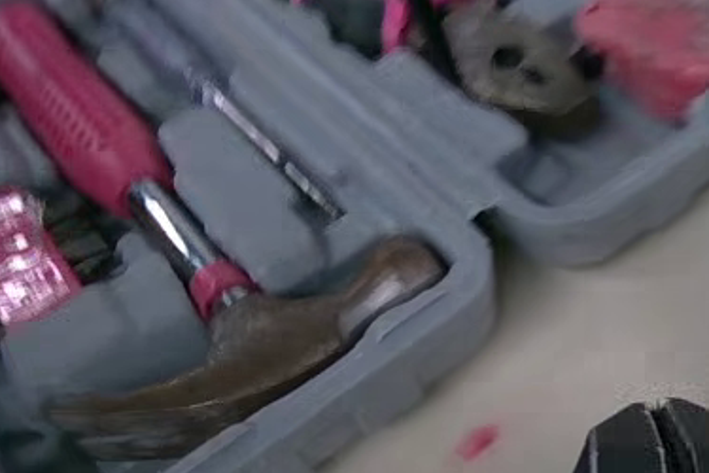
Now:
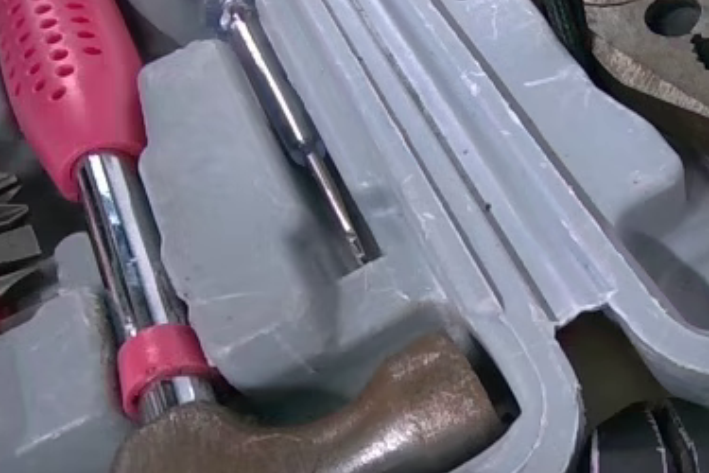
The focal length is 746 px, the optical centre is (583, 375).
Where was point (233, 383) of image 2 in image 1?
[270, 289]
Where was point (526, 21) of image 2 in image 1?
[419, 69]
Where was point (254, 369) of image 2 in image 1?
[283, 280]
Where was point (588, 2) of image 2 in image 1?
[456, 55]
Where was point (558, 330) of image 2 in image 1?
[469, 220]
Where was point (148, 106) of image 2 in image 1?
[170, 150]
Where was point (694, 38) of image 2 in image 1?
[522, 68]
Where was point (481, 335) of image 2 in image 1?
[425, 228]
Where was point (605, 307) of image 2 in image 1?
[494, 206]
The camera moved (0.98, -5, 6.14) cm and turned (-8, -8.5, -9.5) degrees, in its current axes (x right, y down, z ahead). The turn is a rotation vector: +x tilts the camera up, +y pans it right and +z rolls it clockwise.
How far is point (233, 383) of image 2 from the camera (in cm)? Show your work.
Same point in image 1: (270, 289)
Lens distortion: small
Corrected for the turn = (270, 289) rotated by (8, 8.5, 9.5) degrees = (412, 147)
Disparity in y = 147 - 383 = -236 px
Pixels from centre = 147 - 375 = -228 px
Depth = (focal length × move down - pixels from centre × move ahead) / disparity = (746 × (-5) - (-228) × 6.14) / (-236) = (-3730 - (-1399.92)) / (-236) = -2330.08 / (-236) = 9.9 cm
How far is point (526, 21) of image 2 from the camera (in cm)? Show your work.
Same point in image 1: (419, 69)
Lens distortion: small
Corrected for the turn = (419, 69) rotated by (8, 8.5, 9.5) degrees = (588, -70)
Disparity in y = -70 - 21 = -91 px
Pixels from centre = -70 - 375 = -445 px
Depth = (focal length × move down - pixels from centre × move ahead) / disparity = (746 × (-5) - (-445) × 6.14) / (-91) = (-3730 - (-2732.3)) / (-91) = -997.7 / (-91) = 11.0 cm
